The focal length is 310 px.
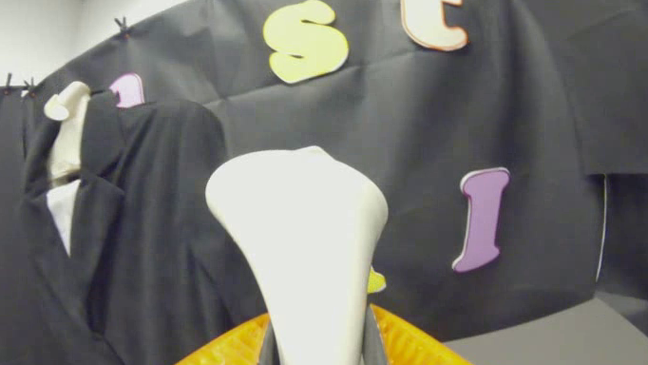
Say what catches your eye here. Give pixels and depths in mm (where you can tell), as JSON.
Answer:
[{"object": "garment steamer", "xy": [298, 289]}, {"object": "mannequin", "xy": [66, 129]}, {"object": "jacket", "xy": [146, 222], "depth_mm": 272}, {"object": "booth wall", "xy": [563, 129], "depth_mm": 561}]

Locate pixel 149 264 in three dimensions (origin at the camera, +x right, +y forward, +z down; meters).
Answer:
(-0.177, 0.263, 0.094)

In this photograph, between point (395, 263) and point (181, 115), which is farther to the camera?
point (395, 263)

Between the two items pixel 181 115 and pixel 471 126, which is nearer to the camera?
pixel 181 115

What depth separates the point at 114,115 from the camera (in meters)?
0.302

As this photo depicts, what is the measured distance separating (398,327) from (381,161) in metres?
0.583

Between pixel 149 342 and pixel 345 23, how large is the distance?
80.4cm

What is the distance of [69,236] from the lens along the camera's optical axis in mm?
261

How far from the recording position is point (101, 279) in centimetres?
25.9

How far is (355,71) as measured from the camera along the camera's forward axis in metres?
0.666

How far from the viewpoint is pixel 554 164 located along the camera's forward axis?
0.602 metres

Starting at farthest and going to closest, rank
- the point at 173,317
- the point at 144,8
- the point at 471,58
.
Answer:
the point at 144,8, the point at 471,58, the point at 173,317

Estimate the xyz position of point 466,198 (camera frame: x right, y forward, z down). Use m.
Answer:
(0.345, 0.684, 0.042)

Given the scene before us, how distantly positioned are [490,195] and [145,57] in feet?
3.525

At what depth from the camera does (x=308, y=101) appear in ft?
2.209

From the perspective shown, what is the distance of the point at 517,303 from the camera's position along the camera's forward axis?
0.721 meters

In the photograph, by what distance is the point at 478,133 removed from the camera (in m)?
0.652

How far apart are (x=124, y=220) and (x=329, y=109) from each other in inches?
20.28
